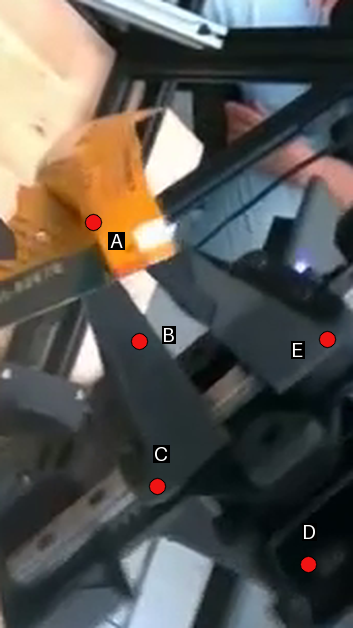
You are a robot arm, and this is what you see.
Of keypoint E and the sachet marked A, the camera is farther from keypoint E.
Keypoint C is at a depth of 17.4 cm.
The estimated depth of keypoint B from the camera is 17.4 cm.
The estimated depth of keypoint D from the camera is 17.4 cm.
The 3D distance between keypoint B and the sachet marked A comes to 5.6 cm.
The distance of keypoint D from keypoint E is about 5.7 cm.
